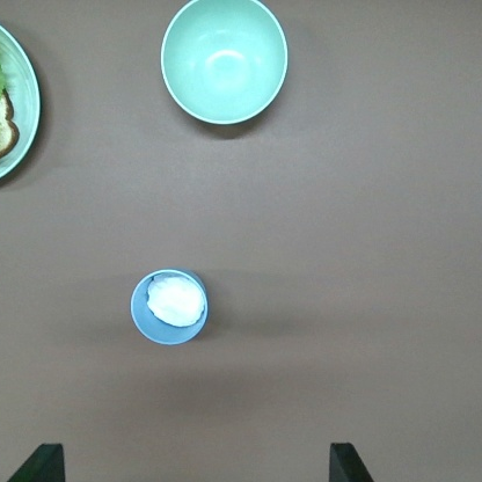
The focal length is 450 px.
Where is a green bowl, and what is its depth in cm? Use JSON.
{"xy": [224, 57], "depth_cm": 52.0}
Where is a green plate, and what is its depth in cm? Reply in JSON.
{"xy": [28, 70], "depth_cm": 51.4}
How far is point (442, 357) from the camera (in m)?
0.577
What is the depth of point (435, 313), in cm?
56.9
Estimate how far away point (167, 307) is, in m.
0.562
